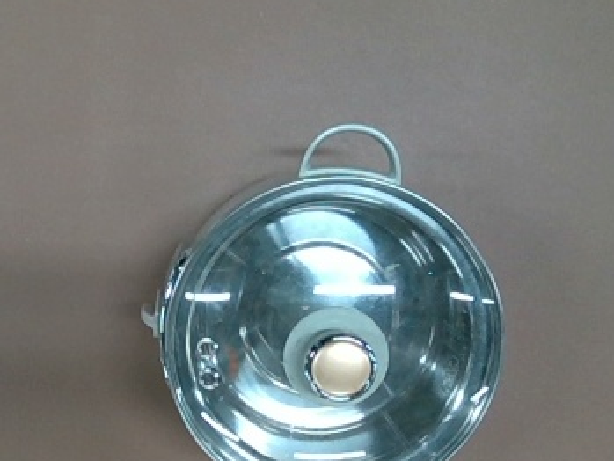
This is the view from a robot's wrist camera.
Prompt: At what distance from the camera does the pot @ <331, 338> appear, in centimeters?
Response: 43.9 centimeters

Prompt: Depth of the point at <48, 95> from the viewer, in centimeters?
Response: 58.5 centimeters

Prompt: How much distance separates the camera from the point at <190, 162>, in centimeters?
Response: 60.0 centimeters

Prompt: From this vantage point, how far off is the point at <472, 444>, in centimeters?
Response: 63.6 centimeters

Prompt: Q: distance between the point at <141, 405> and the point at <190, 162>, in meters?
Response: 0.227 meters

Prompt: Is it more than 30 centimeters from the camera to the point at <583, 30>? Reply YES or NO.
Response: YES

